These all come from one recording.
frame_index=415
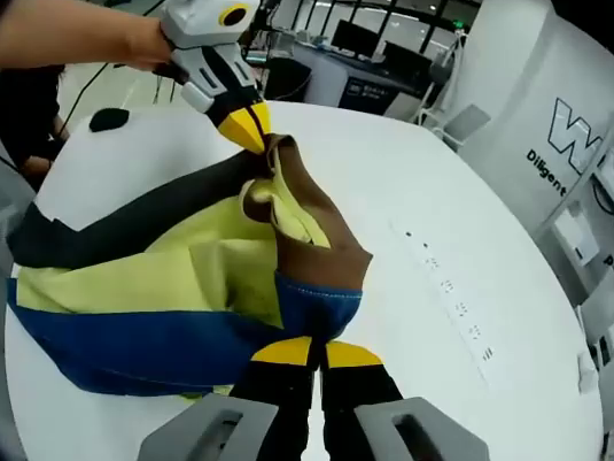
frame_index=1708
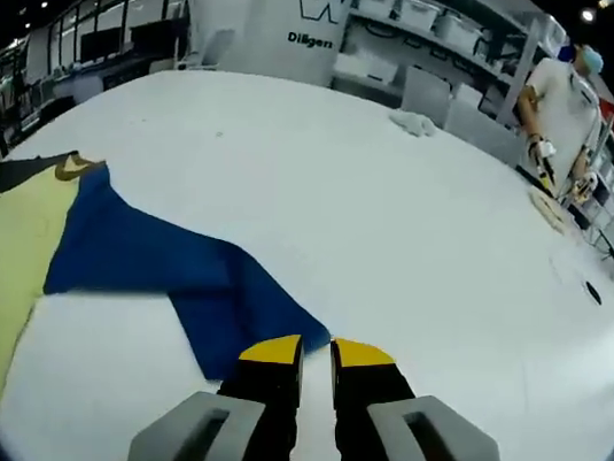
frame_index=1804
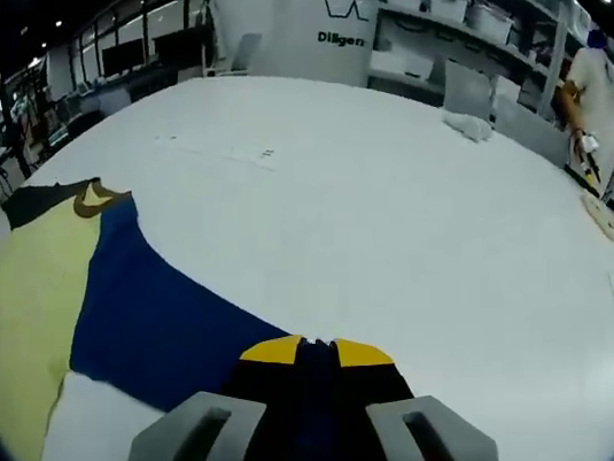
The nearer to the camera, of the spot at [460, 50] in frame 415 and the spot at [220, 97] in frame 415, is the spot at [220, 97] in frame 415.
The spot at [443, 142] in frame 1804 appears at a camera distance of 43.5 cm.
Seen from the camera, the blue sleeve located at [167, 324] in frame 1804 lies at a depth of 15.2 cm.
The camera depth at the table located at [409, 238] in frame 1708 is 27.9 cm.
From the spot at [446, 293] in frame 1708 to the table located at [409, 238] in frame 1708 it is 8.3 cm.
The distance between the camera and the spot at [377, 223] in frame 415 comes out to 35.0 cm.
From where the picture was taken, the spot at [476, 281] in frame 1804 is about 19.6 cm away.
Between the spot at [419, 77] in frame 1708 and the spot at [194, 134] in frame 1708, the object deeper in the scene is the spot at [419, 77] in frame 1708.
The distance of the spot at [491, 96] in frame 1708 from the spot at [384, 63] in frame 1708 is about 125.9 cm.
